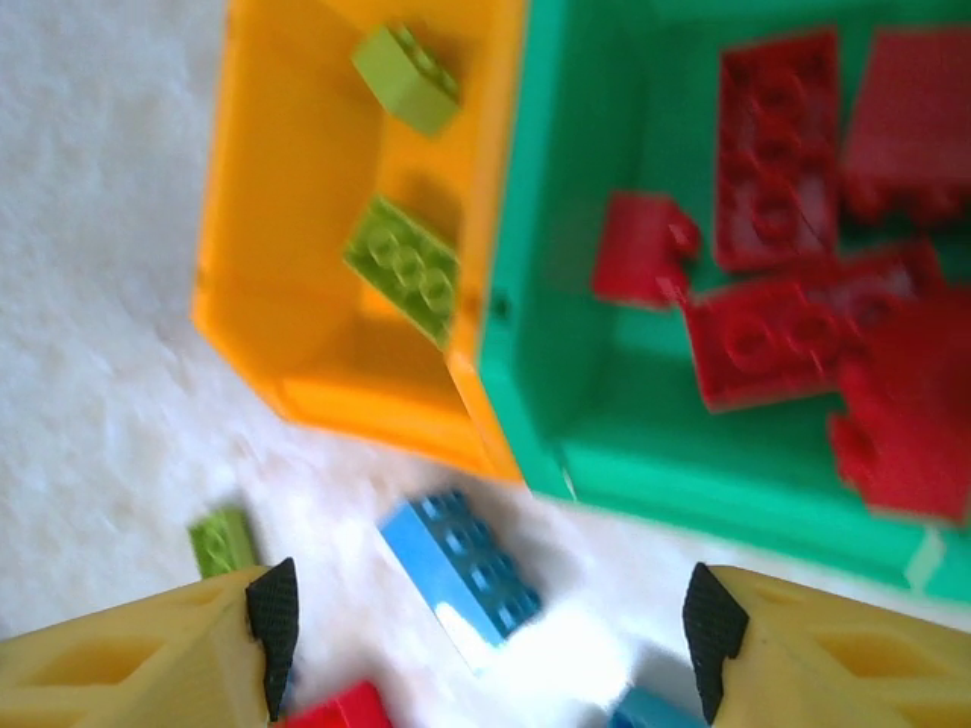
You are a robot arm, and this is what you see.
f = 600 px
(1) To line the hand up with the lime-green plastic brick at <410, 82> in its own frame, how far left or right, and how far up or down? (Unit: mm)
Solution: Move the gripper 29 millimeters left and 73 millimeters up.
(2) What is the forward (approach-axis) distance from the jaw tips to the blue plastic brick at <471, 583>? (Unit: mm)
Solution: 89 millimeters ahead.
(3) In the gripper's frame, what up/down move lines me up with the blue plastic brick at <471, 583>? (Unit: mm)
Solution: The gripper's vertical error to the blue plastic brick at <471, 583>, expressed in its own frame, is 88 millimeters down.
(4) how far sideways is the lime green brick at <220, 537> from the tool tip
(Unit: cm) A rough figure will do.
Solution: 14 centimeters left, roughly.
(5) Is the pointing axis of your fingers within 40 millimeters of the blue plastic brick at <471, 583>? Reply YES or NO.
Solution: NO
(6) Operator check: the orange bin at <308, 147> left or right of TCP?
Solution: It's left for the orange bin at <308, 147>.
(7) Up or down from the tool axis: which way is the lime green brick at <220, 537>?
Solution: For pointing at the lime green brick at <220, 537>, the required vertical shift in the gripper's frame is down.
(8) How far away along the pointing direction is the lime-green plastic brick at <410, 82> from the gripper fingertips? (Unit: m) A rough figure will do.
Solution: Approx. 0.18 meters.
